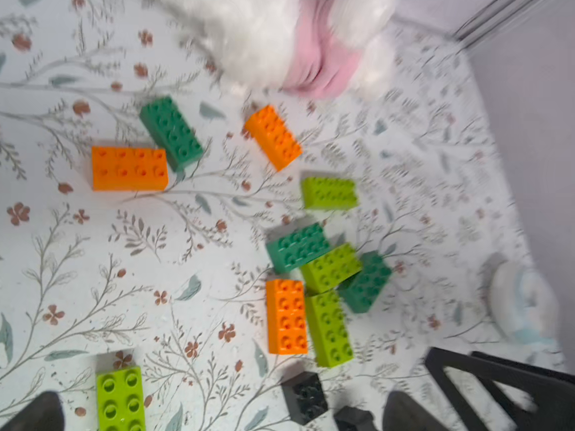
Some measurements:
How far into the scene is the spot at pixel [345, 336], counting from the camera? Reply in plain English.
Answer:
Estimated at 13.6 inches.
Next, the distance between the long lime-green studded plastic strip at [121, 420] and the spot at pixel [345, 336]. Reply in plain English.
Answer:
They're about 8.4 inches apart.
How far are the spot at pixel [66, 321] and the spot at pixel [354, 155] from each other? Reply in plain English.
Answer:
Best guess: 14.5 inches.
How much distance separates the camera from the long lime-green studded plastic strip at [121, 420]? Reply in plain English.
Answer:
The long lime-green studded plastic strip at [121, 420] sits about 8.7 inches away.
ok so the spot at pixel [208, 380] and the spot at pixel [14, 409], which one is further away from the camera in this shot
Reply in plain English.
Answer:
The spot at pixel [208, 380] is further.
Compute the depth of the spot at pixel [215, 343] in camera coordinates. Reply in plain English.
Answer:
11.5 inches from the camera.
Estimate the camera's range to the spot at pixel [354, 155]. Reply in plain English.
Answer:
Maybe 18.0 inches.
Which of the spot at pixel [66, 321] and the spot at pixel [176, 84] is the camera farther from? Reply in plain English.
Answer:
the spot at pixel [176, 84]
